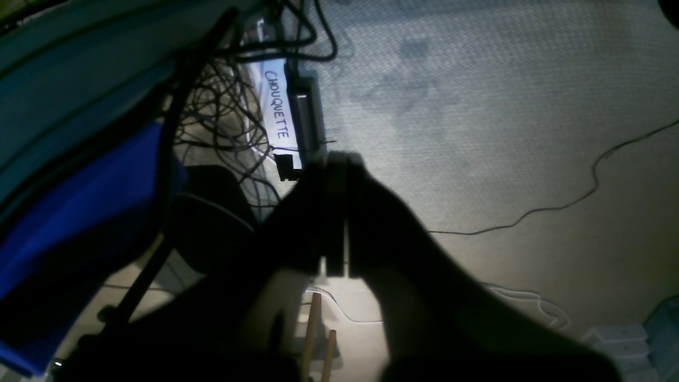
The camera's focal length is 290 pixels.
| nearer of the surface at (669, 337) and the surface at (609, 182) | surface at (609, 182) |
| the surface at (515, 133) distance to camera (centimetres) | 64.0 |
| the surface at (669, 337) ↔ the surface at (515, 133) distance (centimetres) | 100.8 |
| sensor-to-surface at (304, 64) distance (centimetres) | 57.1 |
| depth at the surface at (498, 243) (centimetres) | 85.0 |
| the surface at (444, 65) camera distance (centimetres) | 56.4 |
